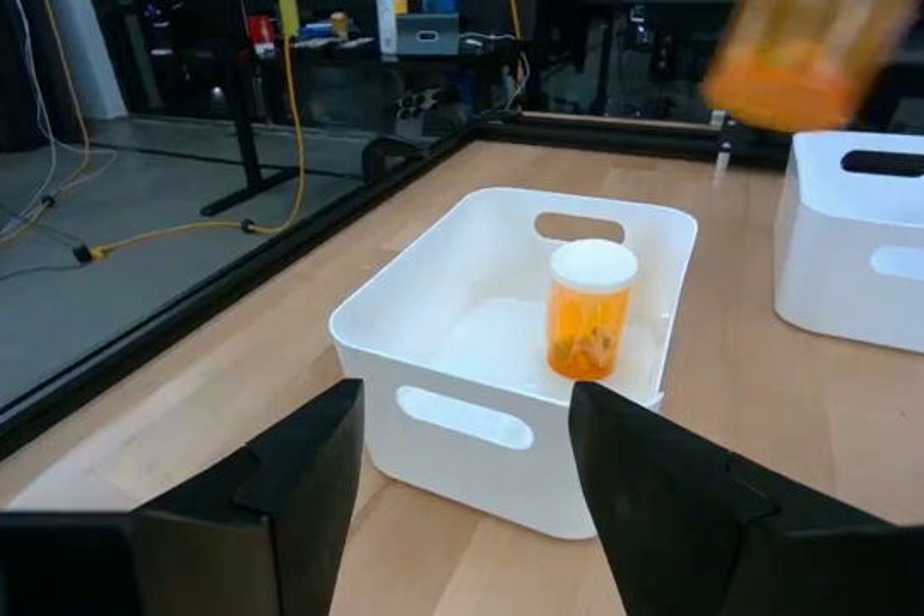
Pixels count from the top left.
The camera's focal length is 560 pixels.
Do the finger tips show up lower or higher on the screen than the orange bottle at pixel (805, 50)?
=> The finger tips are lower in the frame.
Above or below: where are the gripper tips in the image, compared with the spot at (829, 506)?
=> The gripper tips appear above the spot at (829, 506) in the image.
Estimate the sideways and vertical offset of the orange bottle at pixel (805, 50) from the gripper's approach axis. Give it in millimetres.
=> Shift 98 mm to the right and 72 mm up.
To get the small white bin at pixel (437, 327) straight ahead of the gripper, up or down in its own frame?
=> You'd move down.
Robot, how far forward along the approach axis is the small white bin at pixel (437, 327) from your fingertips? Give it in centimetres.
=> Looks like 22.7 cm.
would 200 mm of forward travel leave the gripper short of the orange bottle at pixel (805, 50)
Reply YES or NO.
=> NO.
